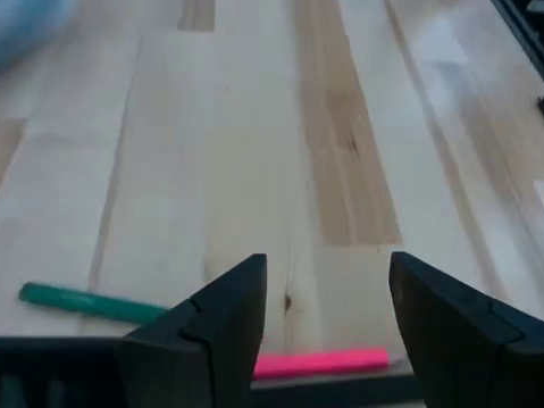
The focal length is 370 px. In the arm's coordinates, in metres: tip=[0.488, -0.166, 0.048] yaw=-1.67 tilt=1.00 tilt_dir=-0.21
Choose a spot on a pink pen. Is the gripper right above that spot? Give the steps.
Pink pen: pixel (321, 363)
Spot straight below the gripper: (304, 326)
Gap right in the image ≈ 0.006 m
Gap up in the image ≈ -0.014 m
Image right, in the arm's axes = (cos(yaw), sin(yaw)) = (cos(-1.67), sin(-1.67)) = (-0.099, -0.995)
Image up, in the arm's axes = (-sin(yaw), cos(yaw)) = (0.995, -0.099)
Move = gap right × image right + gap up × image up = 0.006 × (-0.099, -0.995) + (-0.014) × (0.995, -0.099) = (-0.015, -0.005) m
Goal = tip + move = (0.488, -0.166) + (-0.015, -0.005) = (0.473, -0.171) m
Distance to move = √((-0.015)² + (-0.005)²) = 0.016 m
Lined up (within 0.02 m)? 0.016 < 0.02, so yes
